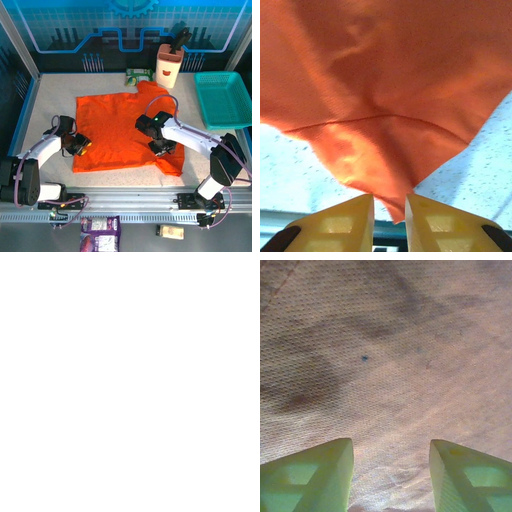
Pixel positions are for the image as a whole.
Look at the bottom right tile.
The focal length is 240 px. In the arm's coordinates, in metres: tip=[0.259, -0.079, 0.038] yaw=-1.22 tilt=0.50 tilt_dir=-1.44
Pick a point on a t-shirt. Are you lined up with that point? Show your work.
T-shirt: pixel (406, 339)
Going straight down, the gripper lands at: (362, 405)
Offset right in the image ≈ 0.023 m
Offset up in the image ≈ 0.030 m
Image right, in the arm's axes = (cos(yaw), sin(yaw)) = (cos(-1.22), sin(-1.22)) = (0.344, -0.939)
Image up, in the arm's axes = (-sin(yaw), cos(yaw)) = (0.939, 0.344)
Move = offset right × image right + offset up × image up = 0.023 × (0.344, -0.939) + 0.030 × (0.939, 0.344) = (0.036, -0.011) m
New position = tip + move = (0.259, -0.079) + (0.036, -0.011) = (0.295, -0.090) m
Distance to move = √(0.036² + (-0.011)²) = 0.038 m
Lined up (within 0.02 m)? 0.038 ≥ 0.02, so no
